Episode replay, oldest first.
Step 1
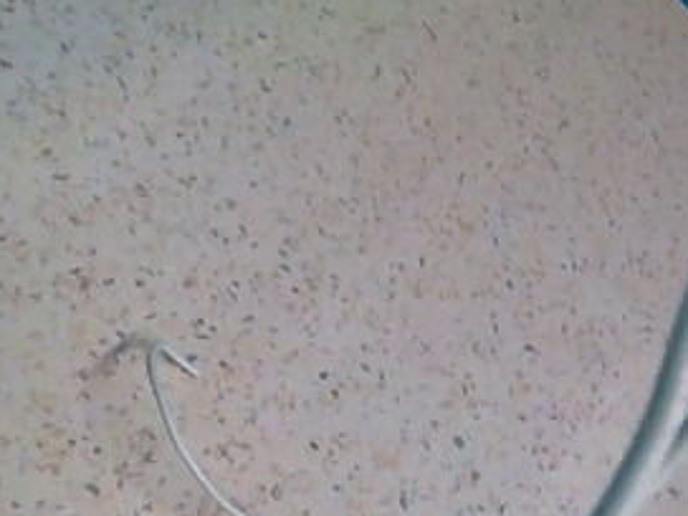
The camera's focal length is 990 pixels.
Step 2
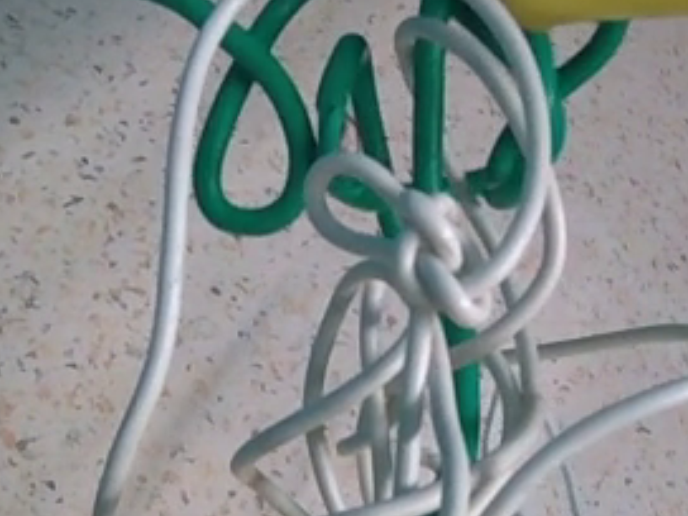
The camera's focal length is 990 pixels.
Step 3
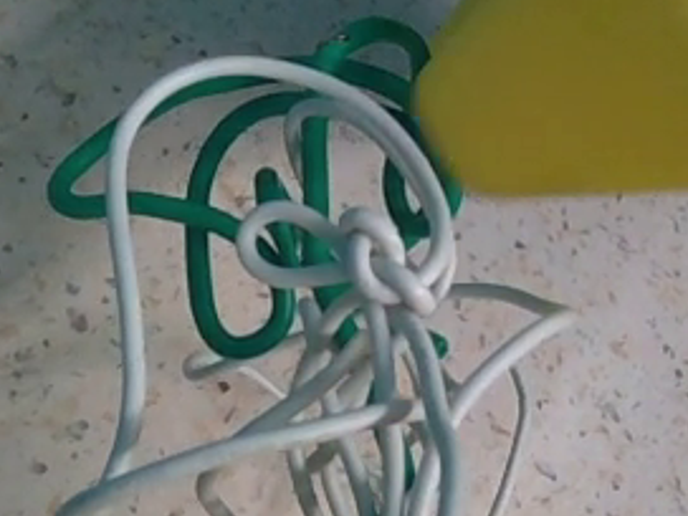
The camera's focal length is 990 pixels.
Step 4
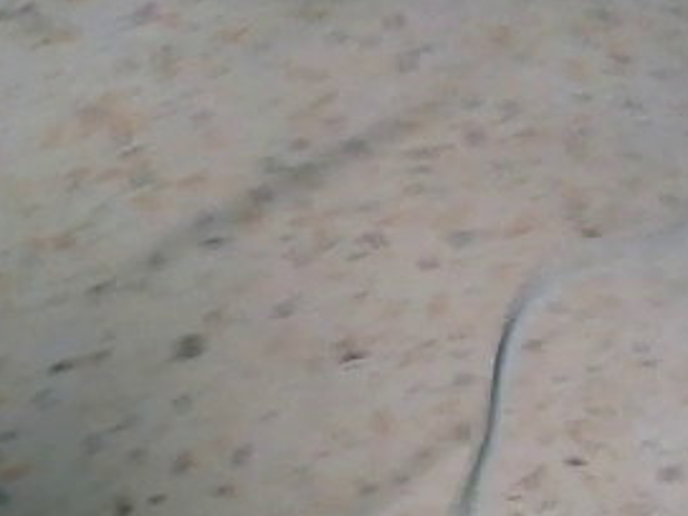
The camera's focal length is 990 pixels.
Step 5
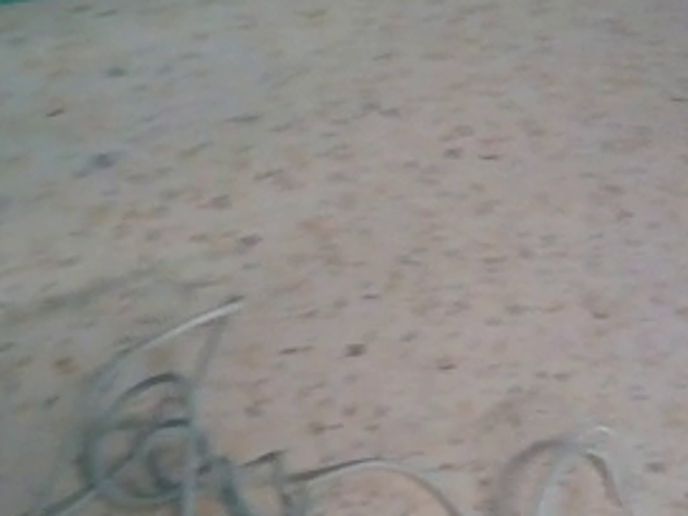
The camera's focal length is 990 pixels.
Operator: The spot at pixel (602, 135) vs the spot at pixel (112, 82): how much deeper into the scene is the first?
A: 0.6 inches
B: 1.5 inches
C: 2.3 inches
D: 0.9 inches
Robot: C
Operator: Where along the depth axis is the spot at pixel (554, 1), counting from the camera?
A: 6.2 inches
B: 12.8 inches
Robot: B
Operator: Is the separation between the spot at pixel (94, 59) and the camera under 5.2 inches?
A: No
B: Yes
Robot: A
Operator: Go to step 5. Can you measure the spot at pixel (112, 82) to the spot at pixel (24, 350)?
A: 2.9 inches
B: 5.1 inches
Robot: A
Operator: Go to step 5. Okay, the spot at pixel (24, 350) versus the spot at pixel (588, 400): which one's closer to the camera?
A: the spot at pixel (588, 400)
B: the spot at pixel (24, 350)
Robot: B
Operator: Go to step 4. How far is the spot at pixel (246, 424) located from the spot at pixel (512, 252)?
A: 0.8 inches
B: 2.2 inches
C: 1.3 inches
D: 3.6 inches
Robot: B
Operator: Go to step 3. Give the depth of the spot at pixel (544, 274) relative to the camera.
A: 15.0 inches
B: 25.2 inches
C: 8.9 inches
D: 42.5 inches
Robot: C
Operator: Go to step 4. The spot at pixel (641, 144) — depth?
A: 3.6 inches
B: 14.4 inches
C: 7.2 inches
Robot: C
